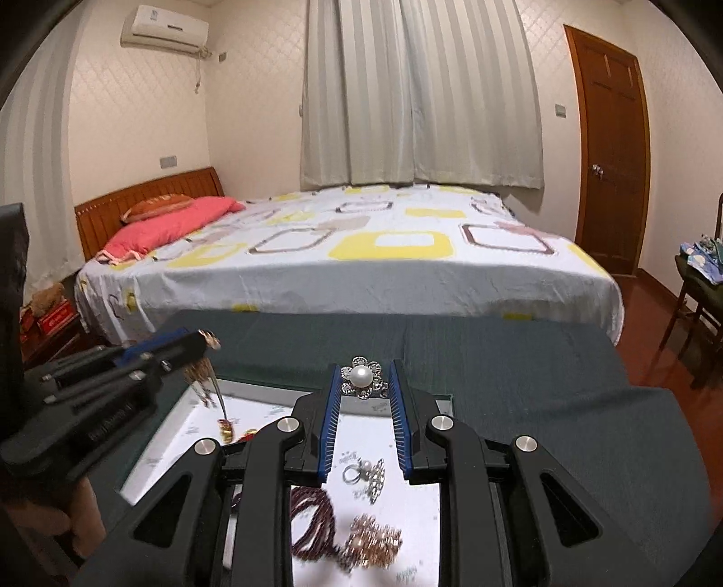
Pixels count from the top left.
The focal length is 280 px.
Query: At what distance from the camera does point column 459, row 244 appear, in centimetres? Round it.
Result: Depth: 56 cm.
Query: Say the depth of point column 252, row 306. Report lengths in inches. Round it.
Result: Looks like 23 in.
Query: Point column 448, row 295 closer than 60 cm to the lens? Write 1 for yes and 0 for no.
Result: 1
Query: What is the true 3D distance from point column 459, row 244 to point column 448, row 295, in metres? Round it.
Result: Best guess: 0.14 m.
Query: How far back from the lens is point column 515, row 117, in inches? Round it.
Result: It's roughly 51 in from the lens.
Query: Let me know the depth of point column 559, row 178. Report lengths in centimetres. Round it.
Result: It's roughly 145 cm from the lens.
